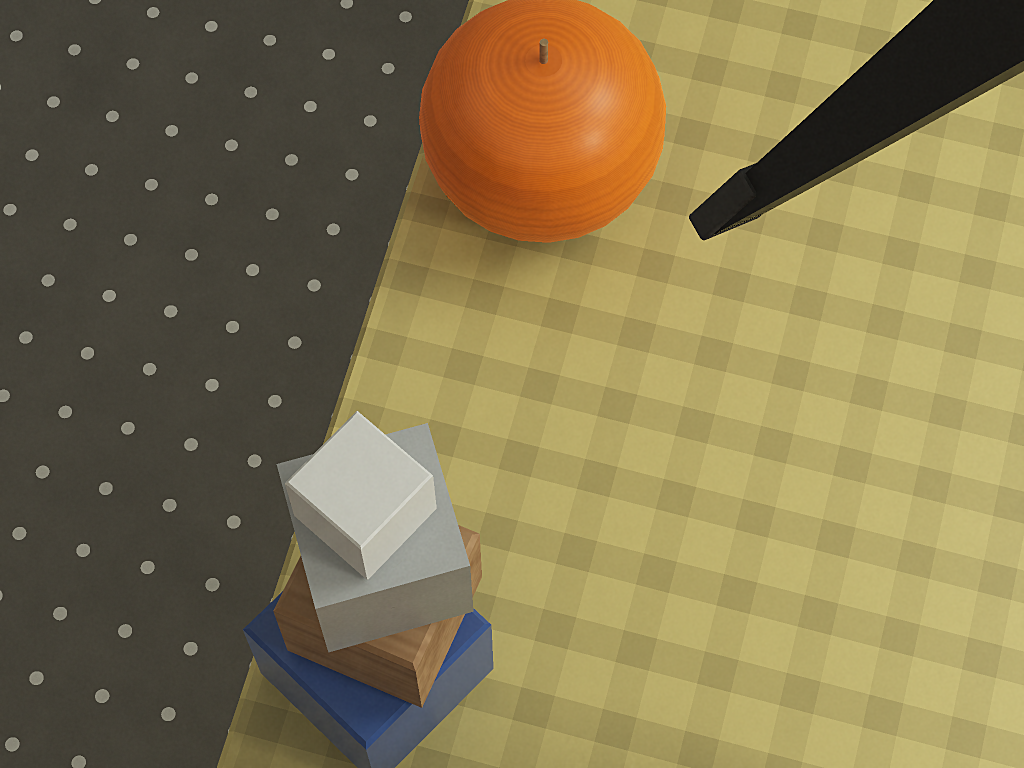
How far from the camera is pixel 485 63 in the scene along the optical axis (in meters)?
0.653

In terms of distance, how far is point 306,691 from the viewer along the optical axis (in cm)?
60.1

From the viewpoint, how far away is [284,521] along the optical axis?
1.527 m

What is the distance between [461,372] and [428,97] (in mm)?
86

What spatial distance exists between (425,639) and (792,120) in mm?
247

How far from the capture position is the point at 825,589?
66.1 cm

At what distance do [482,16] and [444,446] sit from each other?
132 mm

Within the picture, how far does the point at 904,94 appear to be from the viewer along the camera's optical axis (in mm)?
387

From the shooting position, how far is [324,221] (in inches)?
63.61

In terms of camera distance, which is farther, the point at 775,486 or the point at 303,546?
the point at 775,486

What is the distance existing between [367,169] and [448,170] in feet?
3.199

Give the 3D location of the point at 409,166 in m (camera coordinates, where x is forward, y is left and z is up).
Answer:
(1.633, 0.076, 0.161)

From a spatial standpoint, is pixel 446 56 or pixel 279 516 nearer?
pixel 446 56

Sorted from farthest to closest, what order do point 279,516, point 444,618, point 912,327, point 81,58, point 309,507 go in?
point 81,58 → point 279,516 → point 912,327 → point 444,618 → point 309,507

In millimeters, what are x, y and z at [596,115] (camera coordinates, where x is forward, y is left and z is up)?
(649, -25, 79)

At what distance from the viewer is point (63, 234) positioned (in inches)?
63.49

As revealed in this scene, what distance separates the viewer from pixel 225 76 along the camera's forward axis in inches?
65.47
